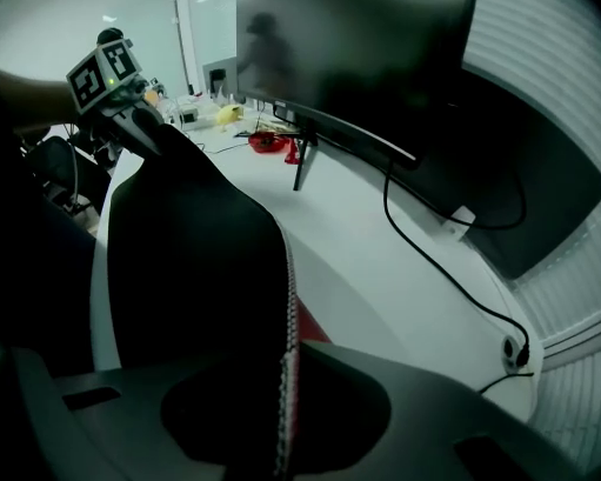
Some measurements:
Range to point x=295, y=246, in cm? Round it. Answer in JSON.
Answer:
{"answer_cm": 23}
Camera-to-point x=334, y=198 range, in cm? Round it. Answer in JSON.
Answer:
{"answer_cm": 30}
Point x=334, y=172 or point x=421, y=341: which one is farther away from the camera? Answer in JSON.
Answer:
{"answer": "point x=334, y=172"}
